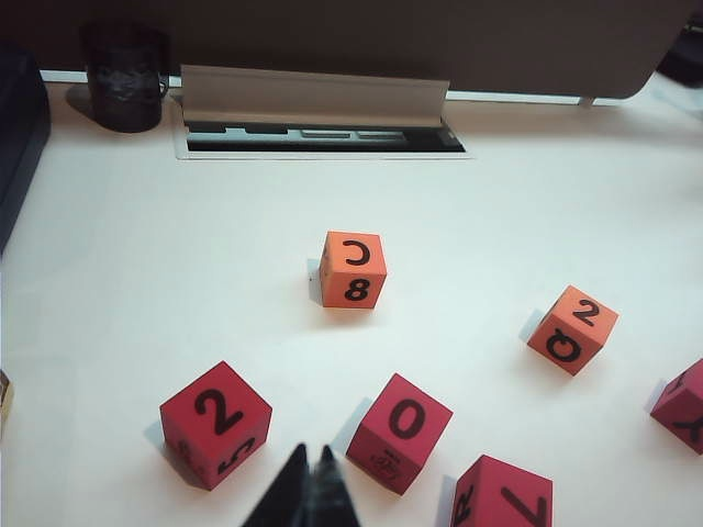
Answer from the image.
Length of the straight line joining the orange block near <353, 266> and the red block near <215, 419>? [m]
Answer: 0.176 m or so.
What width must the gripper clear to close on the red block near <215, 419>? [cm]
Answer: About 6.3 cm.
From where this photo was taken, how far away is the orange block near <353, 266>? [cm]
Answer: That's 43.8 cm.
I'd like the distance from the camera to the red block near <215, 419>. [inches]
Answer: Its depth is about 12.6 in.
